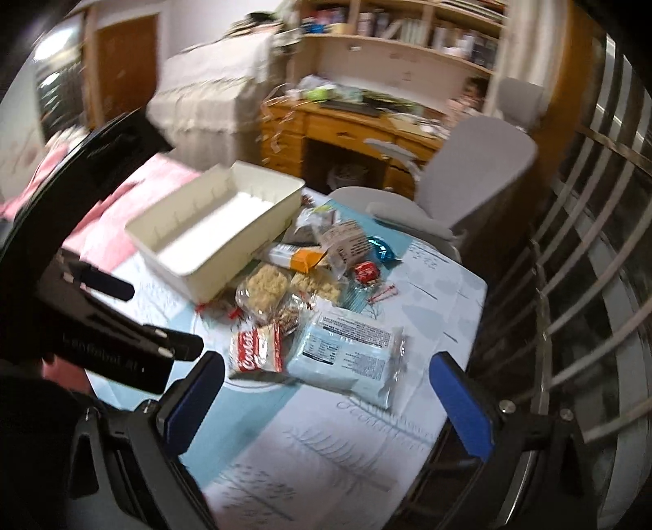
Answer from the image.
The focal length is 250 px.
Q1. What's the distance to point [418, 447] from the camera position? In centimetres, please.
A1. 26.9 cm.

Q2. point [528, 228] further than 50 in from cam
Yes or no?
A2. No.

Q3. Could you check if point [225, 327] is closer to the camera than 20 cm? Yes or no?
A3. No.

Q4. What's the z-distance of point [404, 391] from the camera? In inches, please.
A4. 12.7 in.

